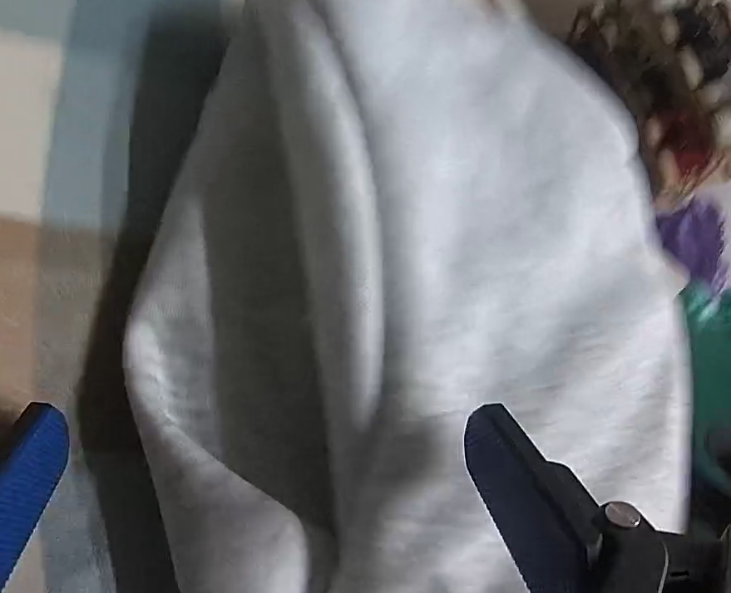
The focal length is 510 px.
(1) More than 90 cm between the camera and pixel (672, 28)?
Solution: Yes.
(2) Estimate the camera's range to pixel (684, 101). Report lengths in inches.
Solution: Approx. 47.7 in.
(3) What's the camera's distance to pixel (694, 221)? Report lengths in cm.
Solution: Approx. 121.7 cm.
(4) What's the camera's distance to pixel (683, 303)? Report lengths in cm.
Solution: Approx. 56.1 cm.
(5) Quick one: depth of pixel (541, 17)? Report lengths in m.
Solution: Approx. 1.765 m.
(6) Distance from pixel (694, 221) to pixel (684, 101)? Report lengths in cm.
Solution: Approx. 34.6 cm.
